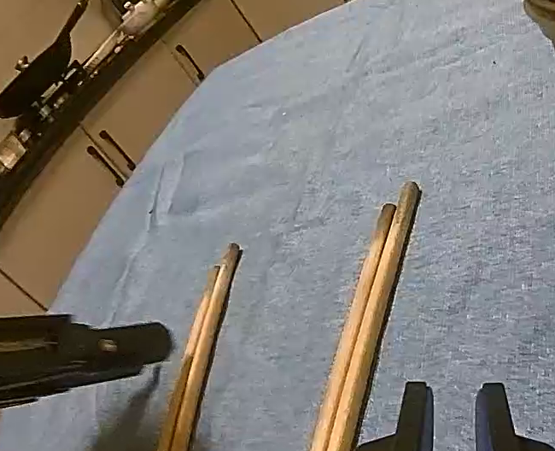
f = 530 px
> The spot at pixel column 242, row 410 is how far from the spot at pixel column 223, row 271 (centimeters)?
about 9.3 cm
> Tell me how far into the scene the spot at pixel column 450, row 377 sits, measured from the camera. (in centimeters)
about 15.7 cm
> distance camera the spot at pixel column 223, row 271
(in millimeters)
about 285 mm
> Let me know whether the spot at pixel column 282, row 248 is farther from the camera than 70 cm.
no
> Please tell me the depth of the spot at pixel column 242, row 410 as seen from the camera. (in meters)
about 0.209 m
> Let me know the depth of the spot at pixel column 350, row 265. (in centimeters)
about 22.7 cm
